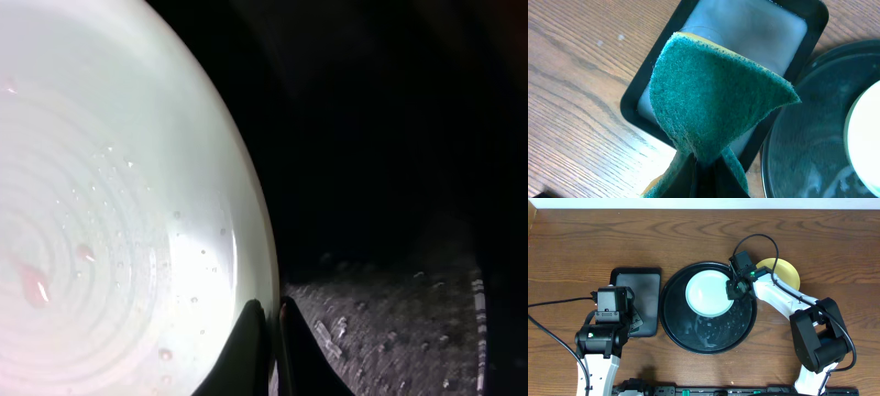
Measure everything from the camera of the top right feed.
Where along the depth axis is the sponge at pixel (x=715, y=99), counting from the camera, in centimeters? Close to 8.4 centimeters.
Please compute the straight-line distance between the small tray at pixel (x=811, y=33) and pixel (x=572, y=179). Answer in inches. Best guess: 16.5 inches.
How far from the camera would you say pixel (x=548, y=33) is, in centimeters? The camera is 27.4 centimeters from pixel (x=548, y=33).
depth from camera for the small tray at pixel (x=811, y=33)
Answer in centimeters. It's 26.9 centimeters away.
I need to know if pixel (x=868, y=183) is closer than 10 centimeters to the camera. no
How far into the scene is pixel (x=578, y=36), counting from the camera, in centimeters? Approximately 27.5 centimeters.
